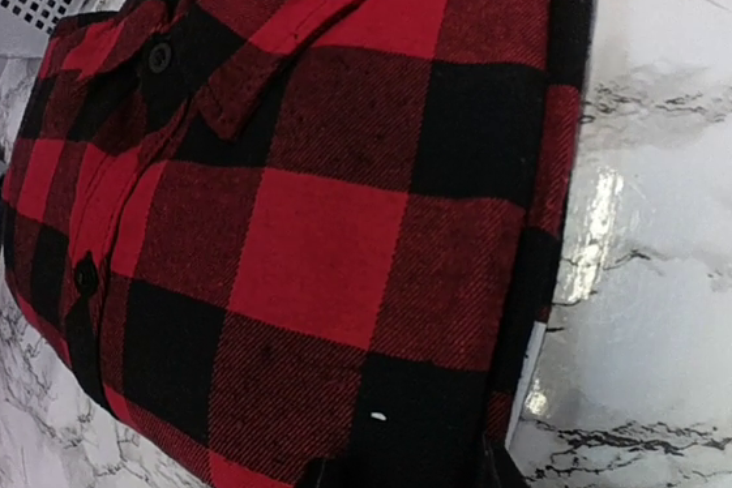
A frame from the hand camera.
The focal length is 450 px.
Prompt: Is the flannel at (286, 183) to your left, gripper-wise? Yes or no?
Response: yes

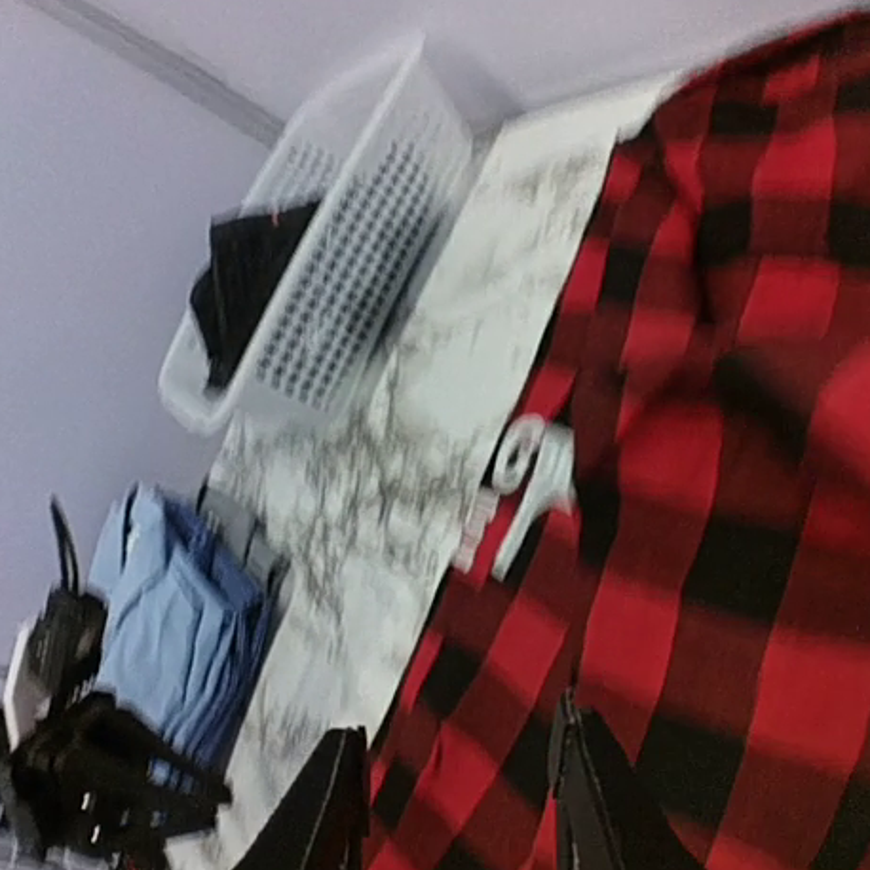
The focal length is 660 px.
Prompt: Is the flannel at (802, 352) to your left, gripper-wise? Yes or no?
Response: no

